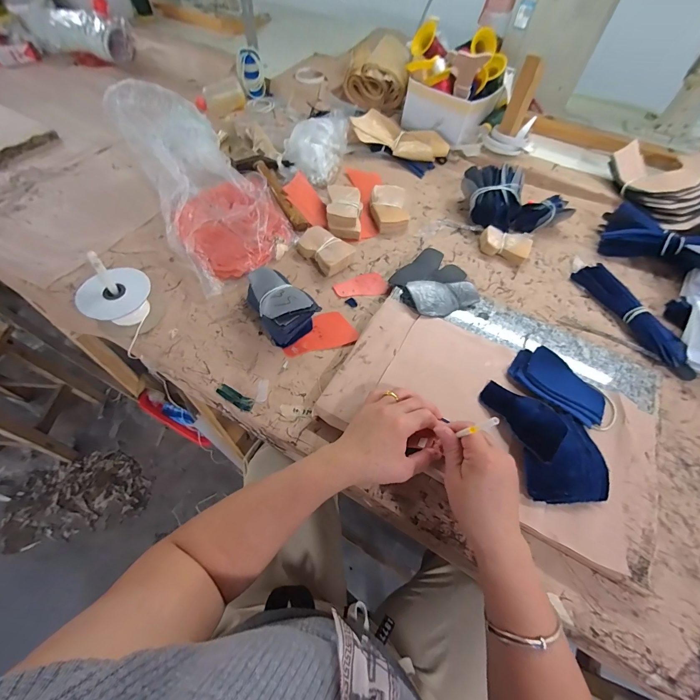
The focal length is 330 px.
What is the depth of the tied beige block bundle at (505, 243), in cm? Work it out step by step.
Edge pixels: (478, 240), (531, 251)
True size ≈ 9.9 cm
Size in pixels = √((531 − 478)² + (251 − 240)²) = 54 px
Depth = focal length × true size / size in pixels = 330 × 9.9 / 54 = 60.5 cm
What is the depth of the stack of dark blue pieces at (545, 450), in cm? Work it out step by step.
Edge pixels: (491, 380), (555, 504)
True size ≈ 17.1 cm
Size in pixels = √((555 − 491)² + (504 − 380)²) = 140 px
Depth = focal length × true size / size in pixels = 330 × 17.1 / 140 = 40.3 cm
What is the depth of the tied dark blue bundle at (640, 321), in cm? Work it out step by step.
Edge pixels: (580, 266), (695, 375)
True size ≈ 25.8 cm
Size in pixels = √((695 − 580)² + (375 − 266)²) = 158 px
Depth = focal length × true size / size in pixels = 330 × 25.8 / 158 = 53.9 cm
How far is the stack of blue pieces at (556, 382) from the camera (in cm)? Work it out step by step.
Edge pixels: (515, 356), (604, 412)
True size ≈ 14.2 cm
Size in pixels = √((604 − 515)² + (412 − 356)²) = 105 px
Depth = focal length × true size / size in pixels = 330 × 14.2 / 105 = 44.6 cm
